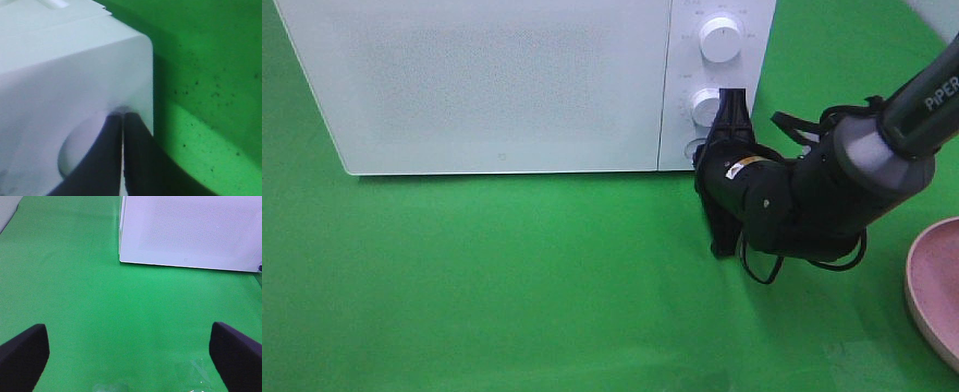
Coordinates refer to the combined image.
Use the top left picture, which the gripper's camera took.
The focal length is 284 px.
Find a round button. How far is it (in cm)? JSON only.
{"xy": [79, 148], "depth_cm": 11.0}
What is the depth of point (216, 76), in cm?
10.9
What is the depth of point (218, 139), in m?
0.12
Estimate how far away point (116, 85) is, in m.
0.11
